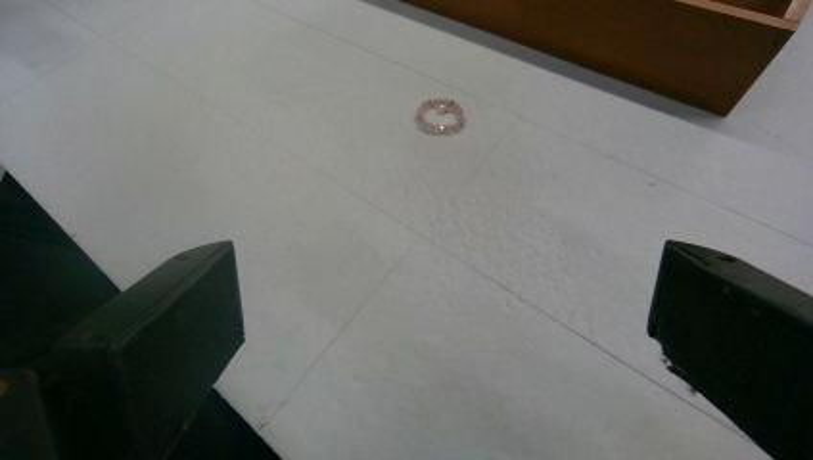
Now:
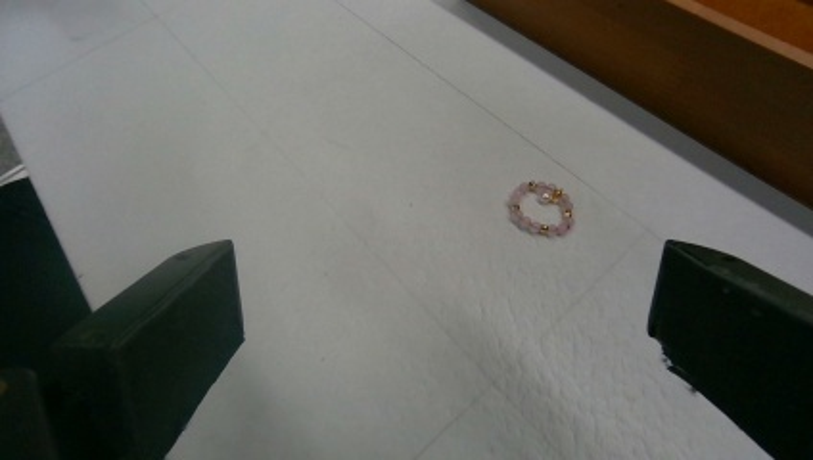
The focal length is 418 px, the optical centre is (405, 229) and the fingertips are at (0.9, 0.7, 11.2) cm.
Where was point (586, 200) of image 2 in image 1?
[473, 106]
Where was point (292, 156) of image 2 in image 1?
[241, 118]
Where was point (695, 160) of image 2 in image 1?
[548, 67]
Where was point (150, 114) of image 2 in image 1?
[114, 110]
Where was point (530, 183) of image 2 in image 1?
[429, 101]
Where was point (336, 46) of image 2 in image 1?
[264, 36]
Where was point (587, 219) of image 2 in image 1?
[475, 117]
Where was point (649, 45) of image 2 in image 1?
out of view
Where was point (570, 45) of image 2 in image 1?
[443, 2]
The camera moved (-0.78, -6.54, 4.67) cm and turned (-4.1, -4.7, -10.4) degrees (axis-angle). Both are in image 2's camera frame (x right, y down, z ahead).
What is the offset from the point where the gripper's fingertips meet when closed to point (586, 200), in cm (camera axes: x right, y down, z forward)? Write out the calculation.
Same point in image 1: (473, 106)
Lens distortion: small
With the camera's turn undone = (473, 106) rotated by (4.1, 4.7, 10.4) degrees = (536, 88)
Disparity in y = 88 − 200 = -112 px
Pixels from centre = 88 − 229 = -141 px
Depth = (focal length × move down − pixels from centre × move ahead) ÷ disparity = (418 × (-6.54) − (-141) × 4.67) ÷ (-112) = (-2733.72 − (-658.47)) ÷ (-112) = -2075.25 ÷ (-112) = 18.5 cm
Right of the camera = (x − centre x) × depth ÷ focal length = (586 − 405) × 18.5 ÷ 418 = 8.0 cm
Down from the camera = (y − centre y) × depth ÷ focal length = (200 − 229) × 18.5 ÷ 418 = -1.3 cm
Offset = (right, down, depth) − fingertips = (8.0, -1.3, 18.5) − (0.9, 0.7, 11.2) = (7.1, -2.0, 7.3) cm
Between the fingers? no
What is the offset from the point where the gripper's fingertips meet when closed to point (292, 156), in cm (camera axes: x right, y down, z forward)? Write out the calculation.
Same point in image 1: (241, 118)
Lens distortion: small
With the camera's turn undone = (241, 118) rotated by (4.1, 4.7, 10.4) degrees = (301, 64)
Disparity in y = 64 − 156 = -92 px
Pixels from centre = 64 − 229 = -165 px
Depth = (focal length × move down − pixels from centre × move ahead) ÷ disparity = (418 × (-6.54) − (-165) × 4.67) ÷ (-92) = (-2733.72 − (-770.55)) ÷ (-92) = -1963.17 ÷ (-92) = 21.3 cm
Right of the camera = (x − centre x) × depth ÷ focal length = (292 − 405) × 21.3 ÷ 418 = -5.8 cm
Down from the camera = (y − centre y) × depth ÷ focal length = (156 − 229) × 21.3 ÷ 418 = -3.7 cm
Offset = (right, down, depth) − fingertips = (-5.8, -3.7, 21.3) − (0.9, 0.7, 11.2) = (-6.7, -4.4, 10.1) cm
Between the fingers? no
